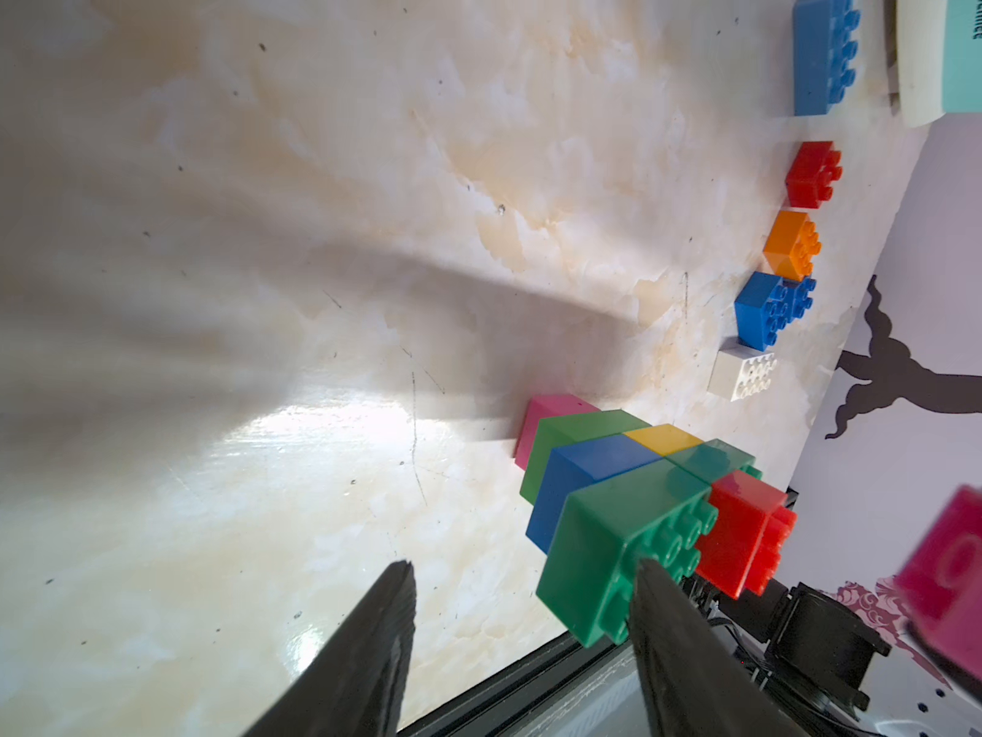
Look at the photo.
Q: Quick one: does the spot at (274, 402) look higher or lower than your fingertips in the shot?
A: Higher.
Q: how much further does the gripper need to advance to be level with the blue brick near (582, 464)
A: 4.0 cm.
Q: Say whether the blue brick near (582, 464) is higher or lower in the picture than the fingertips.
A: Higher.
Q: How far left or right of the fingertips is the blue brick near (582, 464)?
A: 2.0 cm right.
